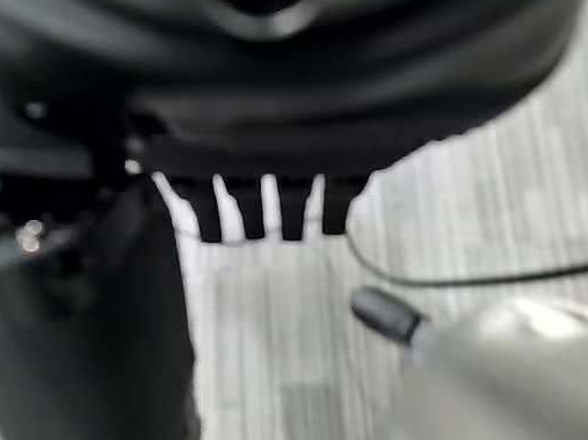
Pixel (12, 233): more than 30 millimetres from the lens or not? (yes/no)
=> yes
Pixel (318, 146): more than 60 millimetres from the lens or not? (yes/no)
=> yes
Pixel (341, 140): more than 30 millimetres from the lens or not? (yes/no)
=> yes
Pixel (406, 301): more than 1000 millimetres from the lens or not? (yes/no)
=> no
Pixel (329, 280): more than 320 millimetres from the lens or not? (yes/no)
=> yes
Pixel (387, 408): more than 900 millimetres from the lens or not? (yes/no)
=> no
